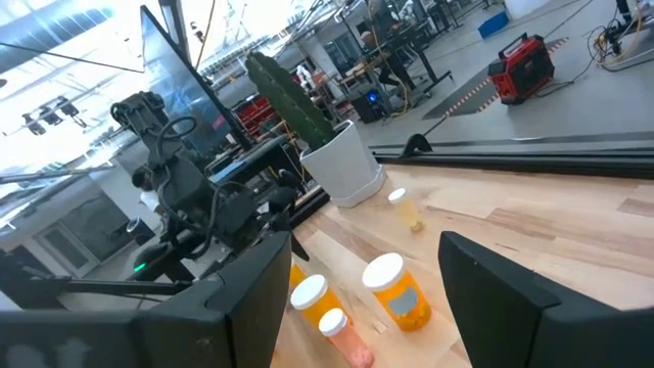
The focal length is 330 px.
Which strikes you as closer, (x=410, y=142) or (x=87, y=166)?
(x=410, y=142)

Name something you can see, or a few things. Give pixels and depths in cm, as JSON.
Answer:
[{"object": "bottles", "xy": [393, 291], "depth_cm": 30.8}]

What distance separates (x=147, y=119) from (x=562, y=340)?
25.00 inches

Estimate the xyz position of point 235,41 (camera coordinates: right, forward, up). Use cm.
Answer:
(-131.2, 453.8, 197.6)

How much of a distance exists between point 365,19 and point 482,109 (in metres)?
2.38

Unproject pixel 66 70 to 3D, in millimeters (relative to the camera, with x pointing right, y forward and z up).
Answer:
(-3134, 3874, 1359)

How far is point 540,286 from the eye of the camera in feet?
0.21

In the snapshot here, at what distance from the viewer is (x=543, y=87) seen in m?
2.88

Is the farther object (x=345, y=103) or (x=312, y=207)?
(x=345, y=103)

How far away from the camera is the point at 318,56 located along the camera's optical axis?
487.2cm

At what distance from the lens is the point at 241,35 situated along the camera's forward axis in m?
4.54

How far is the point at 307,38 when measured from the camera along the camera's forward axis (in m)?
4.79

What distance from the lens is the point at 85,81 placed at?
4.00 m

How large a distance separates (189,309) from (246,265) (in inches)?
0.84

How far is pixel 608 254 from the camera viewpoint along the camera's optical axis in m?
0.27

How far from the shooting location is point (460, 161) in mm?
552

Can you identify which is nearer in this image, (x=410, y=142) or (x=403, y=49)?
(x=410, y=142)

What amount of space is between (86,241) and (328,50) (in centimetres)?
414.7
